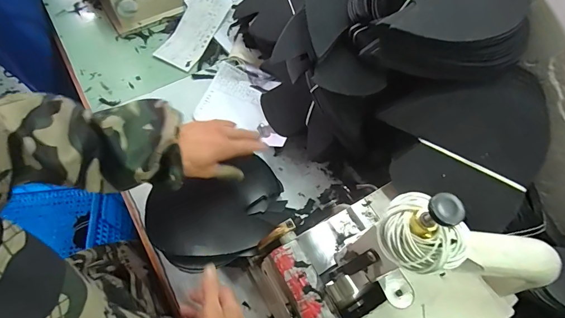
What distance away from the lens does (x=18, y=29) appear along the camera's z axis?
0.791m

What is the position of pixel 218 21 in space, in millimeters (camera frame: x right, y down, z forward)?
(-149, -320, 780)

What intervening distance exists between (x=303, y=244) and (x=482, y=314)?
0.753 ft

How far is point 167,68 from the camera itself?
745mm

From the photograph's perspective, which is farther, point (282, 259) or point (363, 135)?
point (363, 135)

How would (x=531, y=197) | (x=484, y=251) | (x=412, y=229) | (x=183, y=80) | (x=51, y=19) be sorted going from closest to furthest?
(x=412, y=229), (x=484, y=251), (x=531, y=197), (x=183, y=80), (x=51, y=19)

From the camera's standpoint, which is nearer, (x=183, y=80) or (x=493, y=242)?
(x=493, y=242)

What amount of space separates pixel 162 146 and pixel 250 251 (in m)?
0.210

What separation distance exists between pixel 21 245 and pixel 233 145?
0.276 meters

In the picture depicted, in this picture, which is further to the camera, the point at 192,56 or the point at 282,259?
the point at 192,56

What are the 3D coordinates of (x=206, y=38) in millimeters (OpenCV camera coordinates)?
(-175, -277, 771)

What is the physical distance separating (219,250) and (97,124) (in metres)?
0.231

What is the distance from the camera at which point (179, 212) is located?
514 millimetres

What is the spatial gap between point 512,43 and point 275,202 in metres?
0.368

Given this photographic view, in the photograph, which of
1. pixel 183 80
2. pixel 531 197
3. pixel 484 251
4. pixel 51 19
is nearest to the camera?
pixel 484 251

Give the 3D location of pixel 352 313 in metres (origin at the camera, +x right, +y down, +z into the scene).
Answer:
(0.087, 0.192, 0.418)

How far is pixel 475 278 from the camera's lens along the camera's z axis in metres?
0.418

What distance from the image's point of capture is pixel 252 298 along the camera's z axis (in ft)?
1.769

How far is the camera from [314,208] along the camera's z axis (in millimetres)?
610

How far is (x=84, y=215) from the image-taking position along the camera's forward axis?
133.5 cm

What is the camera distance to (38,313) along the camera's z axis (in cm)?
24.0

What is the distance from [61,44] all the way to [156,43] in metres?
0.231

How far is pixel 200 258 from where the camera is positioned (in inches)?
18.53
